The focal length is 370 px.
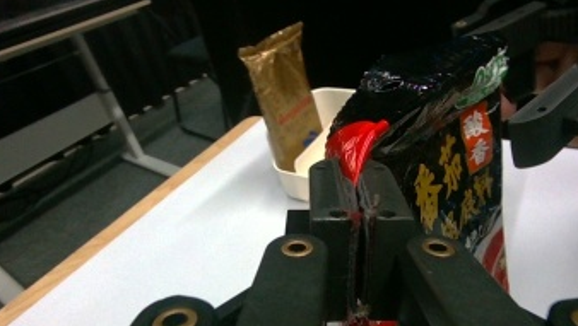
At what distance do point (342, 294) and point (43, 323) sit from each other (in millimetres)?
433

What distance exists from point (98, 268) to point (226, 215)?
0.521 feet

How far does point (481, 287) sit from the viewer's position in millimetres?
59

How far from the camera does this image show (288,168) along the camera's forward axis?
45.9 cm

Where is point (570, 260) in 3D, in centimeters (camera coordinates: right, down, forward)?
(26.4, 9.1, 32.6)

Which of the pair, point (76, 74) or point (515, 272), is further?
point (76, 74)

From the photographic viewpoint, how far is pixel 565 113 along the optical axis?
0.134 metres

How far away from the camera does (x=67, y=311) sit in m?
0.400

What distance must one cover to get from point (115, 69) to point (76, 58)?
1.625 feet

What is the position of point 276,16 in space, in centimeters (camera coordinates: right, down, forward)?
(-4.3, -52.0, 134.1)

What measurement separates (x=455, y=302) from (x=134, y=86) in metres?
2.578

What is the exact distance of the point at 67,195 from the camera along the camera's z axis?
183.6 cm

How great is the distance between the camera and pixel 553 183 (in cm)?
40.8

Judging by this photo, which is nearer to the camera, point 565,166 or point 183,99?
point 565,166

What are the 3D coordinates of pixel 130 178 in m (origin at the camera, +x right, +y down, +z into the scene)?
(-0.769, 0.077, 1.860)

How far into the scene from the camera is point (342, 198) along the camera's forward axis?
0.086 meters

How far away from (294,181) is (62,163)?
206.9 cm

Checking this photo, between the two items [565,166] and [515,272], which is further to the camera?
[565,166]

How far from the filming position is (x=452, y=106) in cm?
12.6

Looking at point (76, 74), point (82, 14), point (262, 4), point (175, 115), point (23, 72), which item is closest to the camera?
point (82, 14)

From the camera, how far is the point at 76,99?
6.001ft

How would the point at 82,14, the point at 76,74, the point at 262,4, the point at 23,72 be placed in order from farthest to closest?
the point at 76,74 > the point at 23,72 > the point at 262,4 > the point at 82,14

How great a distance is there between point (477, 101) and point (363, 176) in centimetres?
7.6
